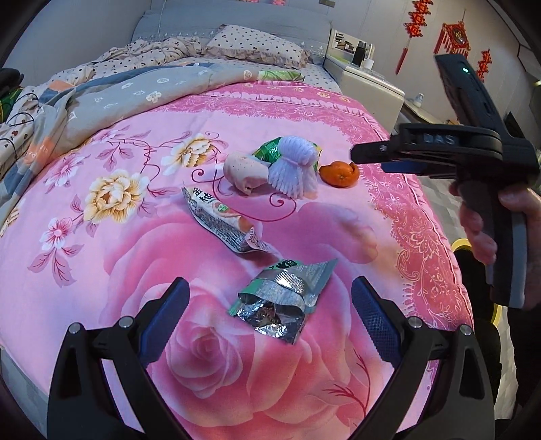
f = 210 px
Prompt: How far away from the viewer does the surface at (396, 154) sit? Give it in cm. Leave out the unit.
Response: 13.5

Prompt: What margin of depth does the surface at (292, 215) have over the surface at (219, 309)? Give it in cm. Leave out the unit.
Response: 9.5

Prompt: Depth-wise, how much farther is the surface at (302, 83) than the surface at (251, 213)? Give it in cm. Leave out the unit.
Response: 41.1

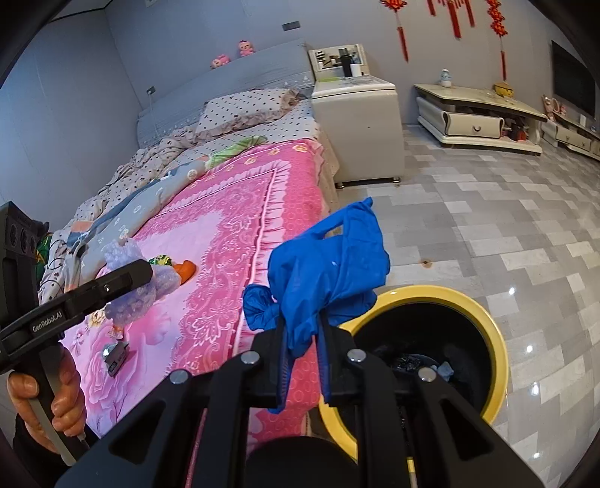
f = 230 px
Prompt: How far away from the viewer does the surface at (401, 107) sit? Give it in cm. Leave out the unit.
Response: 178.9

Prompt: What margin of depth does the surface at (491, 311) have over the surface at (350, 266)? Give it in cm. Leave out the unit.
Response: 51.6

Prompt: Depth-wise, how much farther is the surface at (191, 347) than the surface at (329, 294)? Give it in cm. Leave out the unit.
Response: 18.5

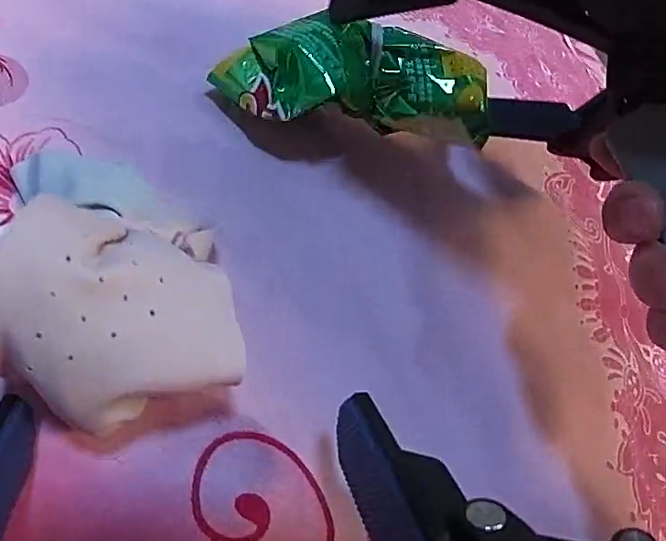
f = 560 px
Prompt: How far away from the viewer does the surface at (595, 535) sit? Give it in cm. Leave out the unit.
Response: 16.0

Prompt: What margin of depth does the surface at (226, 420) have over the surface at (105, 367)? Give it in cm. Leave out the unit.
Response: 4.1

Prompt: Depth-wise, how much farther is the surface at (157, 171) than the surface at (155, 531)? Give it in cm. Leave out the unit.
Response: 5.8

